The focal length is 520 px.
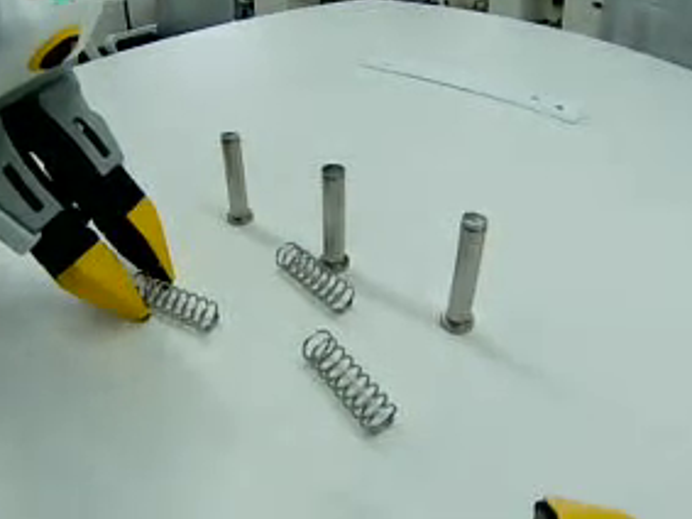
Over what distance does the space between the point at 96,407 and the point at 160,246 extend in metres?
0.09

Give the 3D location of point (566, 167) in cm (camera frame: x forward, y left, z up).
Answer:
(40.5, -18.9, 7.6)

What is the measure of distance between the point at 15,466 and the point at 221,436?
90mm

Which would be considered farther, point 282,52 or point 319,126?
point 282,52

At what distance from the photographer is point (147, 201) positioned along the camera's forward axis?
0.26 meters

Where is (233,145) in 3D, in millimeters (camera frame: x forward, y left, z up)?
(293, 65, 67)

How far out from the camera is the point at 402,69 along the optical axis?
24.57 inches

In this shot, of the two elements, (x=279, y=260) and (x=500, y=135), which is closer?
(x=279, y=260)

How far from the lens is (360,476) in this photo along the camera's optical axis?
18.2 centimetres

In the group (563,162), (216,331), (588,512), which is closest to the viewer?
(588,512)

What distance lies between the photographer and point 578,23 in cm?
233.8

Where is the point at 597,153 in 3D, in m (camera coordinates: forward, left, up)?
(0.434, -0.239, 0.097)

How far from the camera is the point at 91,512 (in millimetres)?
158

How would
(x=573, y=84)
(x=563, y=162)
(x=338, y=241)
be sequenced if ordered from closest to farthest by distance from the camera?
(x=338, y=241)
(x=563, y=162)
(x=573, y=84)

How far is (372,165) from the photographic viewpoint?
39.5cm

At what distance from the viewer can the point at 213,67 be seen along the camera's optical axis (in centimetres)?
65.6

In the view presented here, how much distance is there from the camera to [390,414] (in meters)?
0.20

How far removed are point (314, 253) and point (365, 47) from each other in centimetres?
53.7

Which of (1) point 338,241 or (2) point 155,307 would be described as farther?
(1) point 338,241

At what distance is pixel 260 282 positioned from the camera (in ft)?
0.91

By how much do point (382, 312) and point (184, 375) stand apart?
0.334 ft

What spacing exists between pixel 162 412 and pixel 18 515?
0.08 m

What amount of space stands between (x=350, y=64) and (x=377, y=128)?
9.11 inches
